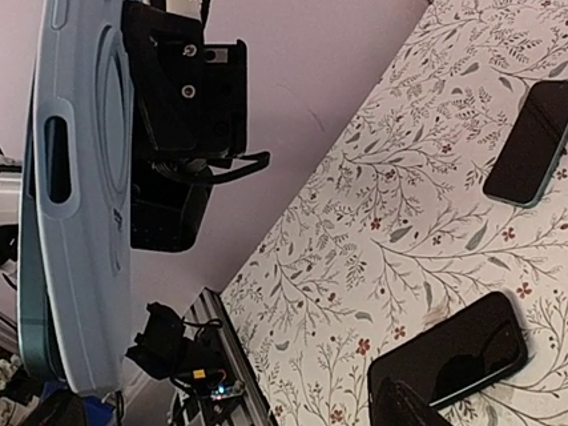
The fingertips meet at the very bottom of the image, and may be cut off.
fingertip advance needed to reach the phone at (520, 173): 0.273 m
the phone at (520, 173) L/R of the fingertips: right
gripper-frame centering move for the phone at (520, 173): right 0.283 m, down 0.062 m
